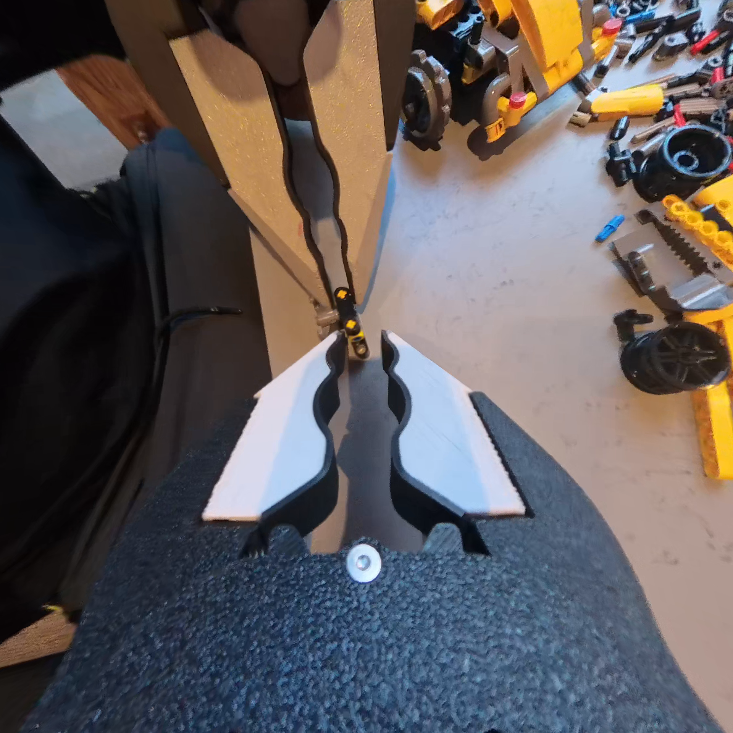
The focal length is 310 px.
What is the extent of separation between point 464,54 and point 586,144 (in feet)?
0.28

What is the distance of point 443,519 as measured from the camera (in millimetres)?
66

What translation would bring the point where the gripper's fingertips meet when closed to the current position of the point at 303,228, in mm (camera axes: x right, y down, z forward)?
(-25, -42, -28)

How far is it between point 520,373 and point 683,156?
14.0 centimetres

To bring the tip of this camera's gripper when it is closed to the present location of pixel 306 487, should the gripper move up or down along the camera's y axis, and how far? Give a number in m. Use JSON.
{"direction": "down", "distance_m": 0.041}

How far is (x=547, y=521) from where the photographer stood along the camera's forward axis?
2.45 inches

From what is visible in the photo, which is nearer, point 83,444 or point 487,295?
point 487,295

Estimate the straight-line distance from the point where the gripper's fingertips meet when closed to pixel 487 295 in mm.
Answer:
72

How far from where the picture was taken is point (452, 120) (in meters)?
0.19

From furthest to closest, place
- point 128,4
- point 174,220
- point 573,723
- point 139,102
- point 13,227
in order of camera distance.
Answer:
point 139,102
point 174,220
point 13,227
point 128,4
point 573,723

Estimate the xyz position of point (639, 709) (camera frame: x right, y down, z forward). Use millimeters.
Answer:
(34, 42, 38)

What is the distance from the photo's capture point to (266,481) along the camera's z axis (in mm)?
69

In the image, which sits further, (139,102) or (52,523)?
(139,102)

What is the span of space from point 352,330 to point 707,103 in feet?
0.78

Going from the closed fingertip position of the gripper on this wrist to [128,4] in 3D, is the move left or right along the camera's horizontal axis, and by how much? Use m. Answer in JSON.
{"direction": "left", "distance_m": 0.069}

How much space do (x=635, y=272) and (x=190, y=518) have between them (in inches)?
8.24

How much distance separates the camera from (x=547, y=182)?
0.582 ft

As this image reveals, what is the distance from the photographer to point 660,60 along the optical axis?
0.608 ft

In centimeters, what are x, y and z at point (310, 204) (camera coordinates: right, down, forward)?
(-3.5, -10.0, 18.9)

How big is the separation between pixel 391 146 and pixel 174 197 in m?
0.28

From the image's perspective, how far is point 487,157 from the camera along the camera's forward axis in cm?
18.4

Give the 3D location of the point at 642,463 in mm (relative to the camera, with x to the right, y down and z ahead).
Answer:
(128, 45, 143)

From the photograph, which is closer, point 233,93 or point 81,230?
point 233,93

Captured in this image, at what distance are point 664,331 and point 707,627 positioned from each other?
0.12 metres

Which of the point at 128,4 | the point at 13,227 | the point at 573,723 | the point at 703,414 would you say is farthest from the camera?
the point at 13,227

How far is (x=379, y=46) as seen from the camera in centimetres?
10.0

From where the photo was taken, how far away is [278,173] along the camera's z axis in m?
0.12
